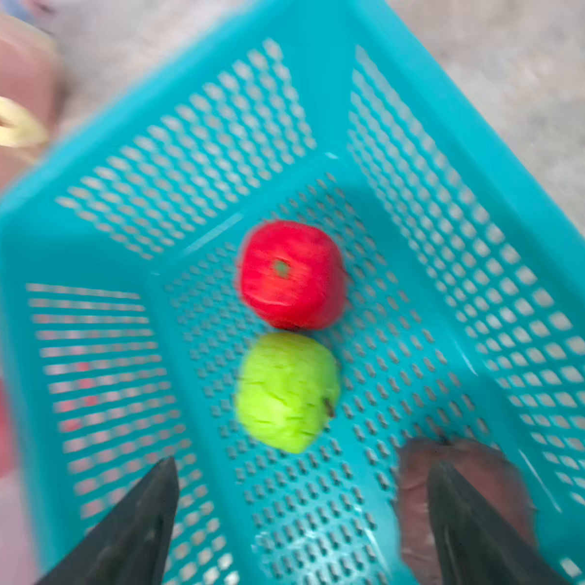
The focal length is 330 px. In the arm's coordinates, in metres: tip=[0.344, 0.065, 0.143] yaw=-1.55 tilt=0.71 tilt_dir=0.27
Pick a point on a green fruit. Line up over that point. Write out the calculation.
Green fruit: pixel (289, 384)
Spot straight below the gripper: (355, 417)
Error right in the image ≈ -0.032 m
Error up in the image ≈ 0.022 m
Image right, in the arm's axes = (cos(yaw), sin(yaw)) = (cos(-1.55), sin(-1.55)) = (0.021, -1.000)
Image up, in the arm's axes = (-sin(yaw), cos(yaw)) = (1.000, 0.021)
Move = error right × image right + error up × image up = -0.032 × (0.021, -1.000) + 0.022 × (1.000, 0.021) = (0.021, 0.032) m
Goal = tip + move = (0.344, 0.065) + (0.021, 0.032) = (0.365, 0.097) m
Length of the move = √(0.021² + 0.032²) = 0.038 m
Already lined up (within 0.02 m)? 0.038 ≥ 0.02, so no
